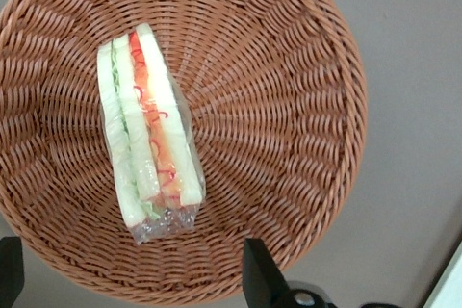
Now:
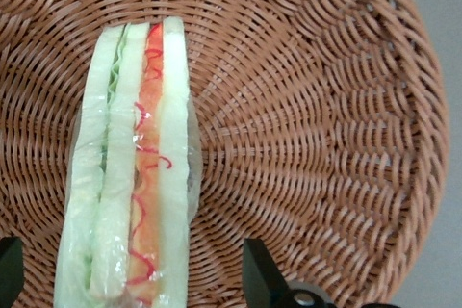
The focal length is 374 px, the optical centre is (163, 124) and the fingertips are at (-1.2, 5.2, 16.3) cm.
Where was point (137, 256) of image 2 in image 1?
[162, 172]
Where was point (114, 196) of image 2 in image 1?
[137, 141]
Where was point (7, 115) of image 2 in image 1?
[53, 131]
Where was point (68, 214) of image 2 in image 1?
[114, 162]
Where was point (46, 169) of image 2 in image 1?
[92, 160]
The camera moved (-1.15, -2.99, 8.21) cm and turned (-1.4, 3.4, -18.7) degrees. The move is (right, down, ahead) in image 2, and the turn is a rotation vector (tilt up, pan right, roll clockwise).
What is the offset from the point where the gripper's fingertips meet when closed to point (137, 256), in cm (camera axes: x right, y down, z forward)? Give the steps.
Match in image 1: (162, 172)
Lens distortion: small
Corrected for the turn = (162, 172) rotated by (1.4, -3.4, 18.7) degrees = (126, 157)
Parallax in y = 157 − 256 = -99 px
Pixels from centre = 157 − 124 = 33 px
Depth = (focal length × move down − pixels from centre × move ahead) ÷ parallax = (374 × (-2.99) − 33 × 8.21) ÷ (-99) = (-1118.26 − 270.93) ÷ (-99) = -1389.19 ÷ (-99) = 14.0 cm
Right of the camera = (x − centre x) × depth ÷ focal length = (137 − 163) × 14.0 ÷ 374 = -1.0 cm
Down from the camera = (y − centre y) × depth ÷ focal length = (256 − 124) × 14.0 ÷ 374 = 4.9 cm
Offset = (right, down, depth) − fingertips = (-1.0, 4.9, 14.0) − (-1.2, 5.2, 16.3) = (0.2, -0.3, -2.3) cm
Between the fingers? yes
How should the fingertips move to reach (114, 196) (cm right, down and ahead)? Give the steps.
Match in image 1: (137, 141)
Lens distortion: small
Corrected for the turn = (137, 141) rotated by (1.4, -3.4, 18.7) degrees = (112, 119)
Parallax in y = 119 − 196 = -77 px
Pixels from centre = 119 − 124 = -5 px
Depth = (focal length × move down − pixels from centre × move ahead) ÷ parallax = (374 × (-2.99) − (-5) × 8.21) ÷ (-77) = (-1118.26 − (-41.05)) ÷ (-77) = -1077.21 ÷ (-77) = 14.0 cm
Right of the camera = (x − centre x) × depth ÷ focal length = (114 − 163) × 14.0 ÷ 374 = -1.8 cm
Down from the camera = (y − centre y) × depth ÷ focal length = (196 − 124) × 14.0 ÷ 374 = 2.7 cm
Offset = (right, down, depth) − fingertips = (-1.8, 2.7, 14.0) − (-1.2, 5.2, 16.3) = (-0.6, -2.5, -2.3) cm
Between the fingers? no
